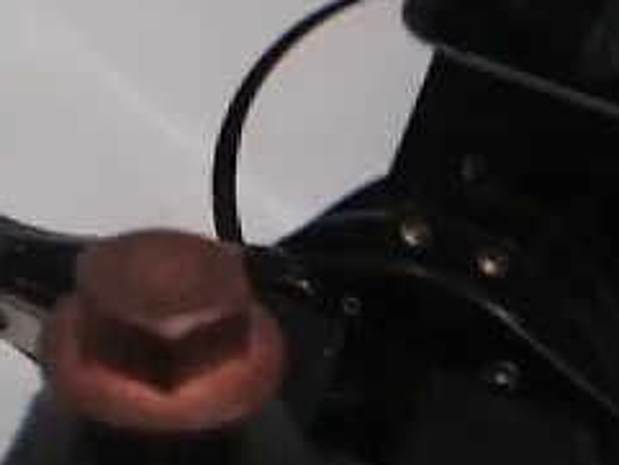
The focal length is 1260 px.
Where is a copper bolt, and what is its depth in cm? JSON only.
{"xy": [165, 342], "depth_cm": 9.2}
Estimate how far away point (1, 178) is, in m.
0.58
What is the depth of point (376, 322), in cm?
17.7
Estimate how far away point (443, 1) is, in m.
0.18
